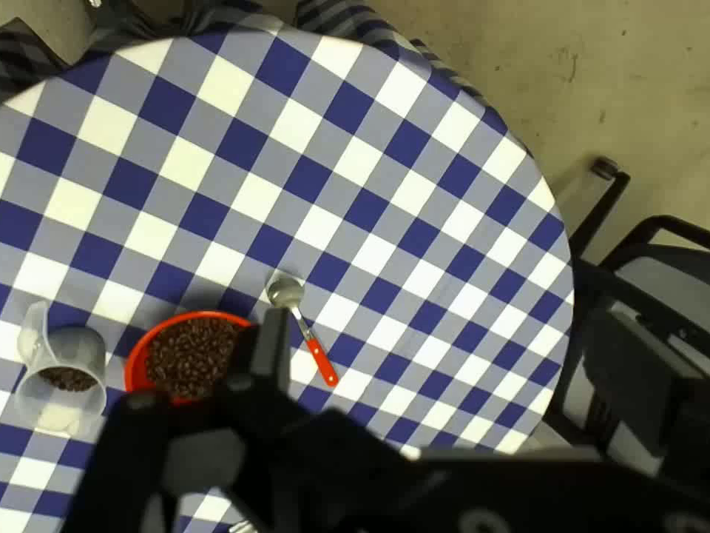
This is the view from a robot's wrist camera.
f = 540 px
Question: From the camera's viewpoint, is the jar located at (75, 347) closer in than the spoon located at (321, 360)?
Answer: Yep.

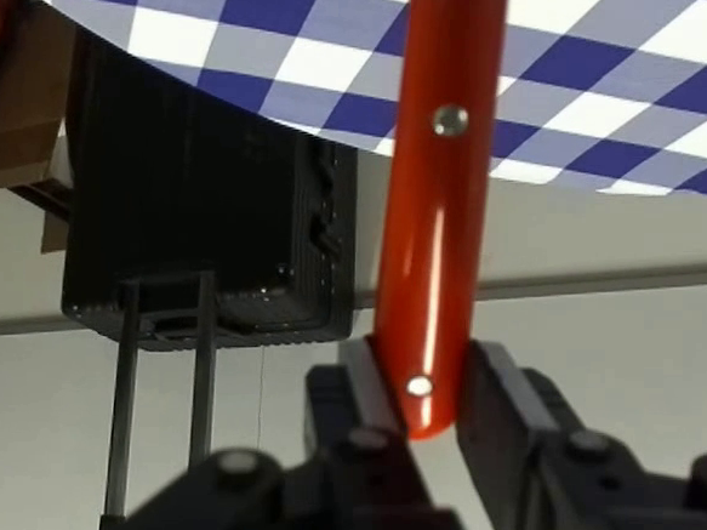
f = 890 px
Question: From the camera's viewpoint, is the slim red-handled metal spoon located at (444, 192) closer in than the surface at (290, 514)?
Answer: Nope.

